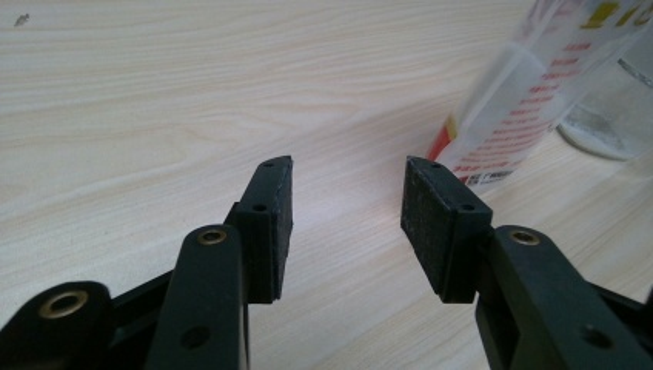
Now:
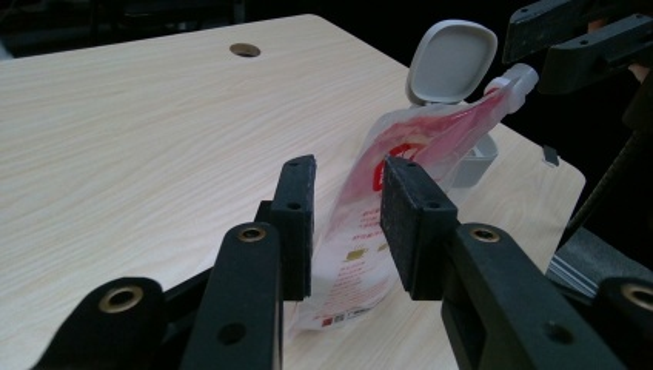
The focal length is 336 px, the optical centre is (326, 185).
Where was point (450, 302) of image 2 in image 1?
on the gripper
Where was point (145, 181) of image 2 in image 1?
[291, 33]
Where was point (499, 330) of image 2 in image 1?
on the gripper
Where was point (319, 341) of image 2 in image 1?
hidden
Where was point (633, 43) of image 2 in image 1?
out of view
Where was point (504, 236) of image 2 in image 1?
on the gripper
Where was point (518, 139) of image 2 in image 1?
out of view
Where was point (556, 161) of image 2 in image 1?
out of view
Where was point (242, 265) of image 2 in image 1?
on the gripper
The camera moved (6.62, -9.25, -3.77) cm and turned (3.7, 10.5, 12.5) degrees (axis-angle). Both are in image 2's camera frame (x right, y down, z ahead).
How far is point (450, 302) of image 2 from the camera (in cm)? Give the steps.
In image 1: it moves with the camera, so can't triangulate
Estimated depth ≈ 7.7 cm
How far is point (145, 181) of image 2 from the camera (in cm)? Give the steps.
In image 1: (291, 33)
Lens distortion: small
With the camera's turn undone = (291, 33) rotated by (-3.7, -10.5, -12.5) degrees = (198, 70)
Parallax in y = 70 - 181 = -111 px
Pixels from centre = 70 - 185 = -115 px
Depth = (focal length × move down - pixels from centre × move ahead) / parallax = (336 × (-9.25) - (-115) × (-3.77)) / (-111) = (-3108 - 433.55) / (-111) = -3541.55 / (-111) = 31.9 cm
